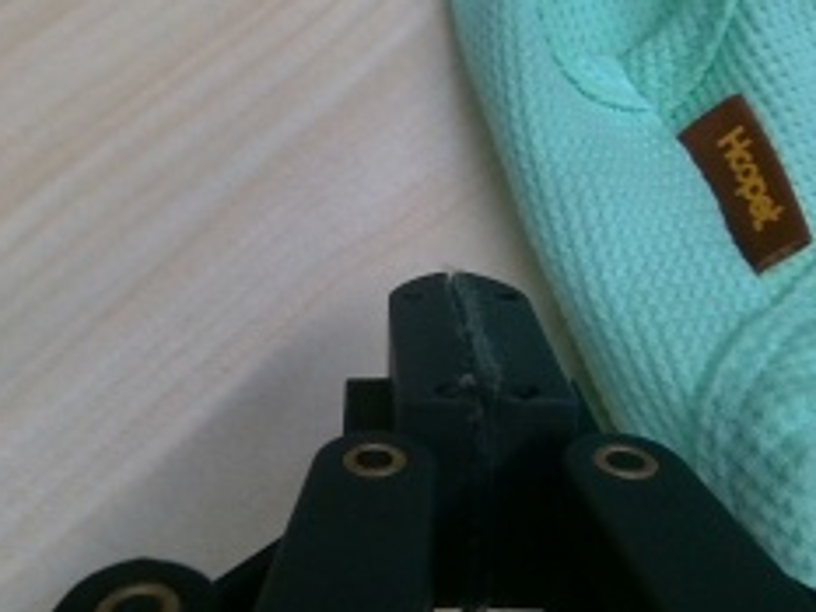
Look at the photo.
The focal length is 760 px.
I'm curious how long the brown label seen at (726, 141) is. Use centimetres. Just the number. 3.1
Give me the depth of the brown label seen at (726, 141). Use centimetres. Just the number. 14.5
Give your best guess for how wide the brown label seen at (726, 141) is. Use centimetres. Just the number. 1.2
